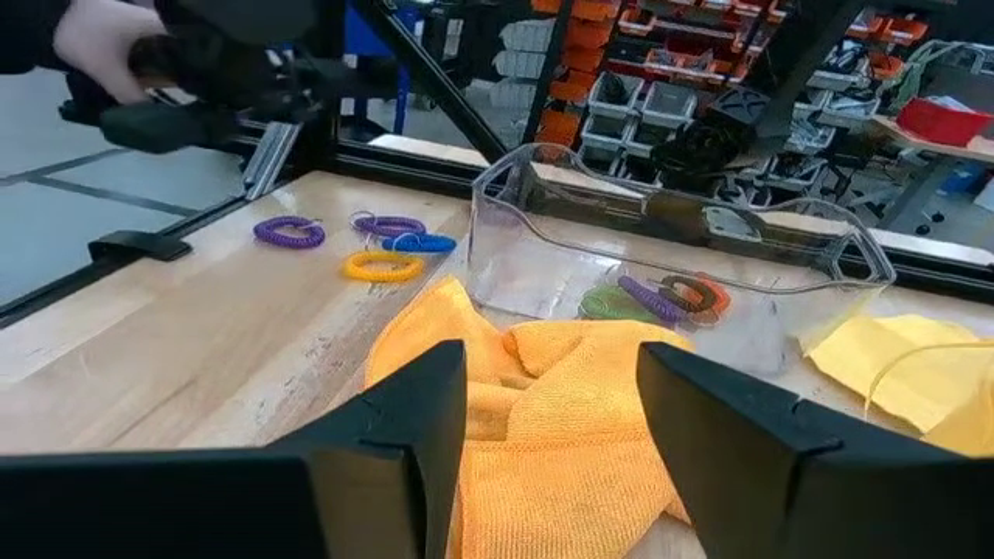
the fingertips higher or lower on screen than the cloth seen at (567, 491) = Higher.
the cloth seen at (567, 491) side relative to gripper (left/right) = Right.
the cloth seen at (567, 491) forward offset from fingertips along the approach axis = 0.091 metres.
